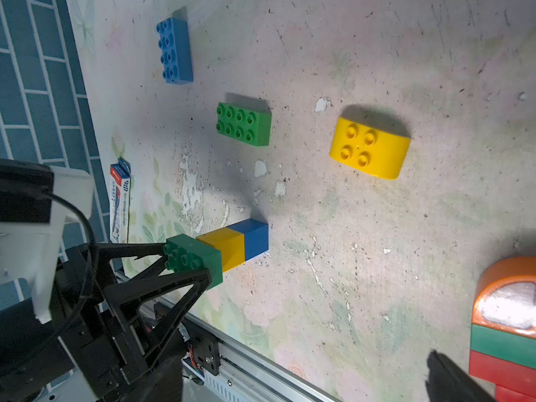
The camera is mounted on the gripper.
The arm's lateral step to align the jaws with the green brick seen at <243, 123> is 0.06 meters left.
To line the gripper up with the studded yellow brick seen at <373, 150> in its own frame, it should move 0.06 meters right and 0.04 meters up.
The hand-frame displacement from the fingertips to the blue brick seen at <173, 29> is 0.15 meters left, 0.13 meters up and 0.32 meters forward.
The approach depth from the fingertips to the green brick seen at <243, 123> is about 0.23 meters.
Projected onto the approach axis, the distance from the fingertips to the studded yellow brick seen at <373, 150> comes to 0.14 meters.
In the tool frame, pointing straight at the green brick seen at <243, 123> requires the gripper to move up.
